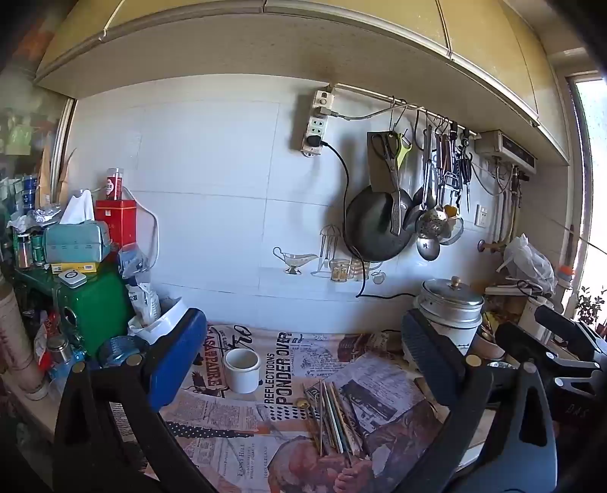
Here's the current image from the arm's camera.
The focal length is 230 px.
Question: Please report the distance between the lens and pixel column 295, row 328. Use centimetres.
Answer: The camera is 73.5 cm from pixel column 295, row 328.

Question: For this image, determine the depth of pixel column 239, row 247. Use centimetres.
Answer: 66.1 cm or so.

Question: Looking at this photo, what's the depth of pixel column 293, row 129 (centimetres)?
Answer: Somewhere near 60.8 cm.

Question: How far does pixel column 238, row 216 lie from the point of view of this shot (centimetres)?
Answer: The camera is 64.2 cm from pixel column 238, row 216.

Question: What's the z-distance of pixel column 162, row 343 from the camera (centimetres)?
Answer: Around 7.9 cm.

Question: Which object, pixel column 478, row 366 or pixel column 123, row 179, has more distance to the camera?
Answer: Pixel column 123, row 179 lies farther out.

